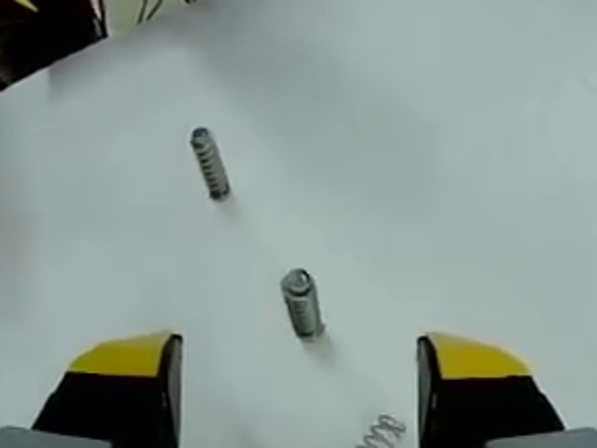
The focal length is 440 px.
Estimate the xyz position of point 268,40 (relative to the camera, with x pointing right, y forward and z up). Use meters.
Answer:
(-0.033, 0.453, 0.201)

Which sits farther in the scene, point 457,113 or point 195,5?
point 195,5

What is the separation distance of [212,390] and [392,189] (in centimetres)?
17.7

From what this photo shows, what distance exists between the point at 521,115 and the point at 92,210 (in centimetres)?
36.2

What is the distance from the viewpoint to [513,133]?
1.048 feet

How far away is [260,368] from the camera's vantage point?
23.4 centimetres

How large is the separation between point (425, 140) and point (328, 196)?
93 mm

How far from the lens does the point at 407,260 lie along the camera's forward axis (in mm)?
265

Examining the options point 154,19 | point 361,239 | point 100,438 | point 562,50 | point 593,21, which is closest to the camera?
point 100,438

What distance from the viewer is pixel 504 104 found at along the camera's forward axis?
34.2 centimetres

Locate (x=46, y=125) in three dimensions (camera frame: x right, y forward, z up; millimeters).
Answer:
(-269, 404, 96)

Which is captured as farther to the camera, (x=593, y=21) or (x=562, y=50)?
(x=593, y=21)

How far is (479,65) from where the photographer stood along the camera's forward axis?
0.38 m

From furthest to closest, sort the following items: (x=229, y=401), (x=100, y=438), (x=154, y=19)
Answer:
(x=154, y=19), (x=229, y=401), (x=100, y=438)

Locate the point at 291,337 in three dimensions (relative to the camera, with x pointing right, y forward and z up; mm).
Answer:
(-4, 244, -64)

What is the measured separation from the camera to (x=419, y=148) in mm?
323

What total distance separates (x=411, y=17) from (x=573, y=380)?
415 mm

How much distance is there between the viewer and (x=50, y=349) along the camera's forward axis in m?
0.25

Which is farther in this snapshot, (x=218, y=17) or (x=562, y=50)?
(x=218, y=17)

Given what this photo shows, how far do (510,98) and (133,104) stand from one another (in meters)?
0.36

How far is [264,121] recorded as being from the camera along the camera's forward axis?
36.3 cm

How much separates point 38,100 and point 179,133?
0.747ft

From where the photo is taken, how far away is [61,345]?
0.818 ft
